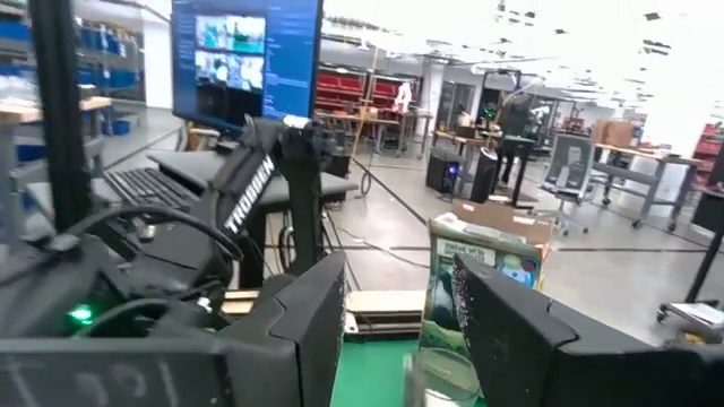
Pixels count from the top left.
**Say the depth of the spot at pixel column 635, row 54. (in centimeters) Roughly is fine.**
It's roughly 492 cm from the lens.

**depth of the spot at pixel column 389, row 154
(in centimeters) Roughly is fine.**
I'd say 594 cm.

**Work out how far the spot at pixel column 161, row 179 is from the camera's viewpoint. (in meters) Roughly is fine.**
Roughly 1.19 m from the viewpoint.

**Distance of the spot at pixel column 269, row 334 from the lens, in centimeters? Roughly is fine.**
Roughly 6 cm.

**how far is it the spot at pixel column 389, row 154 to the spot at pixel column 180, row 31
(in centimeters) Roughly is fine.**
Around 476 cm.

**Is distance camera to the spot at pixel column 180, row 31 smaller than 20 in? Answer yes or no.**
no

